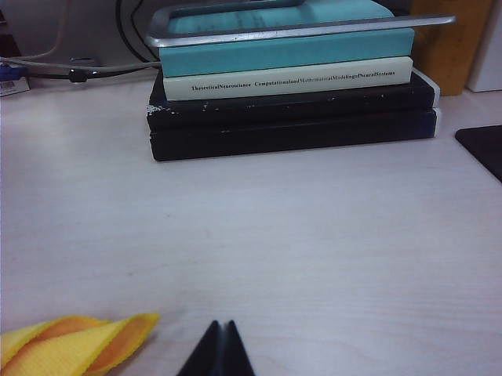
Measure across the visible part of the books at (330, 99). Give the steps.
True size ~ 29.1 cm
Edge pixels: (149, 101), (437, 99)
Apparent size = sqrt((437 - 149)**2 + (101 - 99)**2) = 288 px
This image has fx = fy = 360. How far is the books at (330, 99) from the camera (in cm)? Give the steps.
Depth = focal length * true size / apparent size = 360 * 29.1 / 288 = 36.4 cm
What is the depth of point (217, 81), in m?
0.35
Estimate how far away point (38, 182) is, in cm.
34.2
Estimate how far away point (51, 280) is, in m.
0.25
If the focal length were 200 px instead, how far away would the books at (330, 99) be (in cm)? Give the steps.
Depth = focal length * true size / apparent size = 200 * 29.1 / 288 = 20.2 cm
